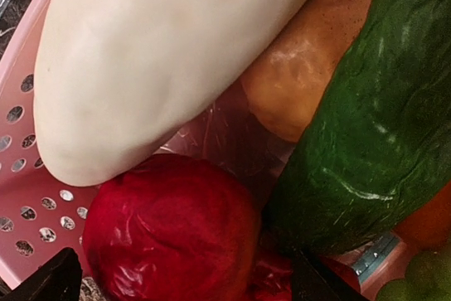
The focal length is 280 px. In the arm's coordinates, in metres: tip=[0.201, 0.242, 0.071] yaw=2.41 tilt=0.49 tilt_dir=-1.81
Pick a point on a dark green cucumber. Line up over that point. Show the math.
Dark green cucumber: pixel (375, 153)
Spot straight below the gripper: (185, 267)
Error right in the picture ≈ 0.052 m
Error up in the picture ≈ 0.045 m
Picture right, in the arm's axes = (cos(yaw), sin(yaw)) = (cos(2.41), sin(2.41)) = (-0.744, 0.668)
Picture up, in the arm's axes = (-sin(yaw), cos(yaw)) = (-0.668, -0.744)
Move = error right × picture right + error up × picture up = 0.052 × (-0.744, 0.668) + 0.045 × (-0.668, -0.744) = (-0.069, 0.001) m
Target = tip + move = (0.201, 0.242) + (-0.069, 0.001) = (0.132, 0.243) m
Length of the move = √((-0.069)² + 0.001²) = 0.069 m
Lined up before the move (within 0.02 m)? 0.069 ≥ 0.02, so no
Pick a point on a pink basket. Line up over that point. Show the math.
Pink basket: pixel (20, 214)
Spot straight below the gripper: (185, 267)
Error right in the picture ≈ -0.078 m
Error up in the picture ≈ 0.011 m
Picture right, in the arm's axes = (cos(yaw), sin(yaw)) = (cos(2.41), sin(2.41)) = (-0.744, 0.668)
Picture up, in the arm's axes = (-sin(yaw), cos(yaw)) = (-0.668, -0.744)
Move = error right × picture right + error up × picture up = -0.078 × (-0.744, 0.668) + 0.011 × (-0.668, -0.744) = (0.051, -0.060) m
Target = tip + move = (0.201, 0.242) + (0.051, -0.060) = (0.252, 0.182) m
Length of the move = √(0.051² + (-0.060)²) = 0.079 m
Lined up before the move (within 0.02 m)? 0.079 ≥ 0.02, so no
